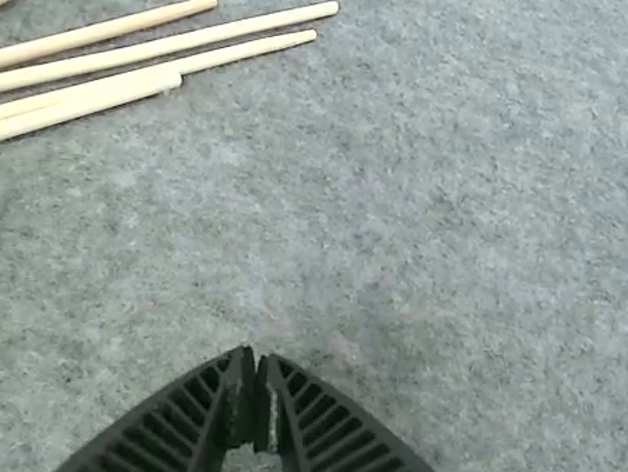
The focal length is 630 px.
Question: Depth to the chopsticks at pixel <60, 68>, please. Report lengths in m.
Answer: ~0.206 meters

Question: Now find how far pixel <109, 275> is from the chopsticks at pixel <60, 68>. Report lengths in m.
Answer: ~0.075 meters

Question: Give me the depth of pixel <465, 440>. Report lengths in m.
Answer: ~0.193 meters

